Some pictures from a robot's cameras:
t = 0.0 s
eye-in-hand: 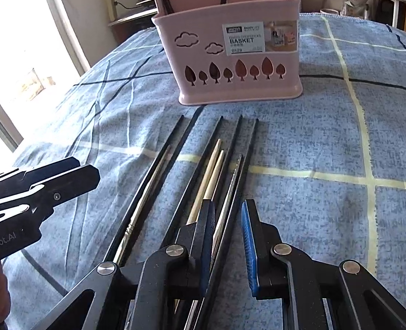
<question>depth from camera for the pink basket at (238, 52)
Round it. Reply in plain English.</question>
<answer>The pink basket at (238, 52) appears at a camera distance of 20 cm.</answer>
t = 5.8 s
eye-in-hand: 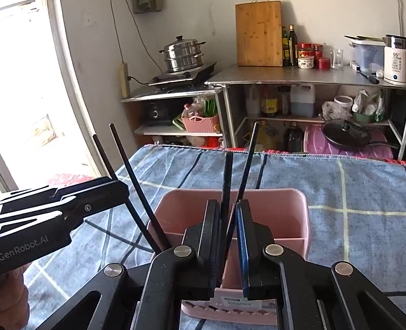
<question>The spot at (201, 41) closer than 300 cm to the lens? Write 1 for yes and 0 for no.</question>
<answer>1</answer>
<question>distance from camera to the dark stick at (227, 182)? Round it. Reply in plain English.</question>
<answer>Measured from the camera, the dark stick at (227, 182) is 14 cm away.</answer>
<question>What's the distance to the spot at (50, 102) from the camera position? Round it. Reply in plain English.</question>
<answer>The picture puts the spot at (50, 102) at a depth of 274 cm.</answer>
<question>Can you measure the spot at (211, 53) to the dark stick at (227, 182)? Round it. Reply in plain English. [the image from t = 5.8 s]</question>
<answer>The distance of the spot at (211, 53) from the dark stick at (227, 182) is about 155 cm.</answer>
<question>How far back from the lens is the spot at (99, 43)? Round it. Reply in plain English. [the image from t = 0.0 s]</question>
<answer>The spot at (99, 43) lies at roughly 120 cm from the camera.</answer>
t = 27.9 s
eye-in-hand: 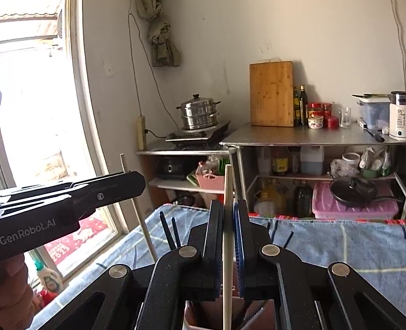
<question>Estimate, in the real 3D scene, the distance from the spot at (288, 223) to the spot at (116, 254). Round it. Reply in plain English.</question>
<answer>The spot at (116, 254) lies at a distance from the spot at (288, 223) of about 44 cm.</answer>
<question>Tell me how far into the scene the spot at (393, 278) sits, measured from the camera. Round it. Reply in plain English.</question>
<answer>The spot at (393, 278) appears at a camera distance of 26 cm.</answer>
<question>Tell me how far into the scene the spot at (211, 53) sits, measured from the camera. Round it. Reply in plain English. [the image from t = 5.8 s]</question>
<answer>The distance between the lens and the spot at (211, 53) is 146 cm.</answer>
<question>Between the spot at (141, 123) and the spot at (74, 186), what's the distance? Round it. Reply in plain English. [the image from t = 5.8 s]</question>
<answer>The direct distance between the spot at (141, 123) and the spot at (74, 186) works out to 150 cm.</answer>
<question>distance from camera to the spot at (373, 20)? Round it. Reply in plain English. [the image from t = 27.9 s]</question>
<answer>The z-distance from the camera to the spot at (373, 20) is 89 cm.</answer>
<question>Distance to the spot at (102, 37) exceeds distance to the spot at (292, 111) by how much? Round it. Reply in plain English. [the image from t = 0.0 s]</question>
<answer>Relative to the camera, the spot at (102, 37) is deeper than the spot at (292, 111) by 99 cm.</answer>
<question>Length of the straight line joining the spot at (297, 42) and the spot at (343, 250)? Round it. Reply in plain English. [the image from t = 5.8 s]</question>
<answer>The distance from the spot at (297, 42) to the spot at (343, 250) is 133 cm.</answer>
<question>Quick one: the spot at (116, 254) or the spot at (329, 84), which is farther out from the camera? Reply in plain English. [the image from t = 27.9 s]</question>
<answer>Given the spot at (329, 84) and the spot at (116, 254), the farther one from the lens is the spot at (329, 84).</answer>
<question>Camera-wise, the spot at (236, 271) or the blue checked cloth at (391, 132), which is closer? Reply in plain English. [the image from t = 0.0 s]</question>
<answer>Of the spot at (236, 271) and the blue checked cloth at (391, 132), the one in front from the camera's view is the spot at (236, 271).</answer>
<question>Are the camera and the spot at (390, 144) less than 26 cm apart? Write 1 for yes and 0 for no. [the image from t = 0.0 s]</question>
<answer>1</answer>
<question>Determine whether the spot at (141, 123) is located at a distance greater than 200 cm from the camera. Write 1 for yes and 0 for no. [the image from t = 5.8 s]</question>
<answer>0</answer>
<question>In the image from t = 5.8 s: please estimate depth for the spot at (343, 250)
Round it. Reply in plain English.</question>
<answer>From the look of it, the spot at (343, 250) is 26 cm from the camera.</answer>
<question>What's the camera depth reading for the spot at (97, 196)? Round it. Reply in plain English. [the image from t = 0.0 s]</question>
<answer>The depth of the spot at (97, 196) is 20 cm.</answer>
